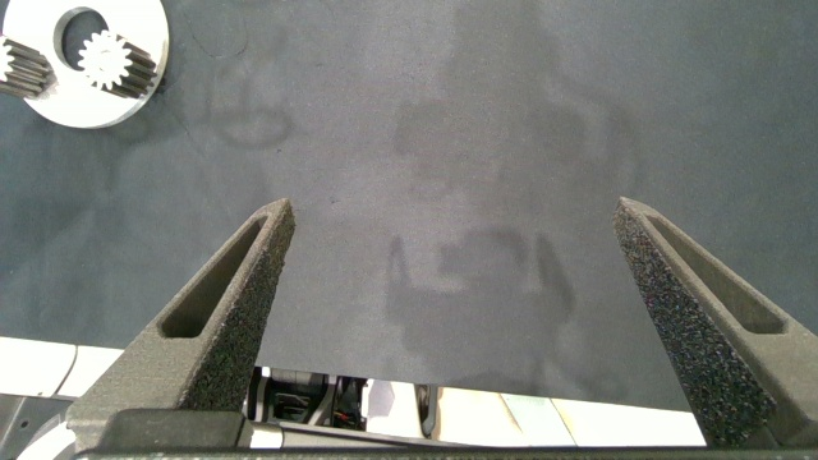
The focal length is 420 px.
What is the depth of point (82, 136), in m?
0.33
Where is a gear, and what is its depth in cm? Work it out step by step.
Location: (118, 65)
Edge pixels: (105, 90), (128, 43)
Size in pixels = √((128 − 105)² + (90 − 43)²) = 52 px
Physical size ≈ 3.8 cm
Distance from the camera = focal length × physical size ÷ size in pixels = 420 × 3.8 ÷ 52 = 30.7 cm
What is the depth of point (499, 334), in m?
0.30
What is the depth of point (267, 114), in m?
0.32
